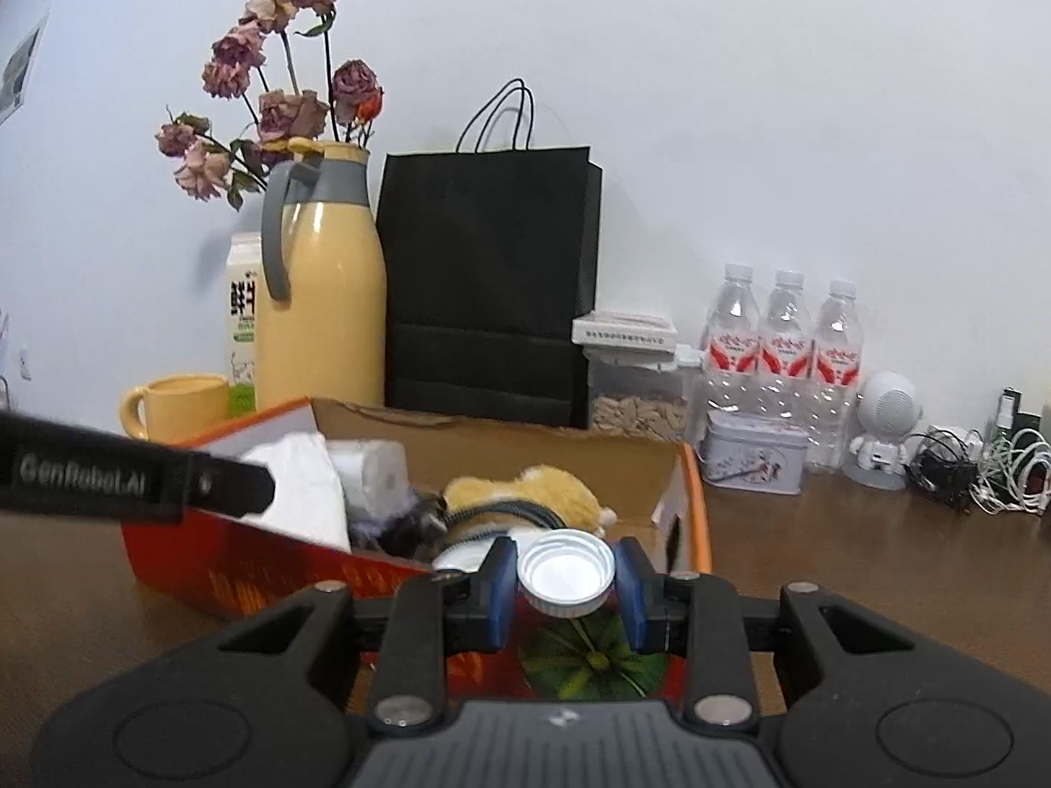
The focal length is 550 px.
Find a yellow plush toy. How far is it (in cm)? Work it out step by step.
Pixel: (558, 490)
Opposite edges: (451, 481), (600, 505)
Apparent size = √((600 - 451)² + (505 - 481)²) = 151 px
Actual size ≈ 9.3 cm
Distance from the camera = focal length × actual size / apparent size = 550 × 9.3 / 151 = 33.9 cm
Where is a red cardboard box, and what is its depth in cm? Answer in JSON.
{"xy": [221, 566], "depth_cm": 22.5}
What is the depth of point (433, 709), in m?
0.056
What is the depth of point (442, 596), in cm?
8.9
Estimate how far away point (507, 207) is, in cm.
53.8
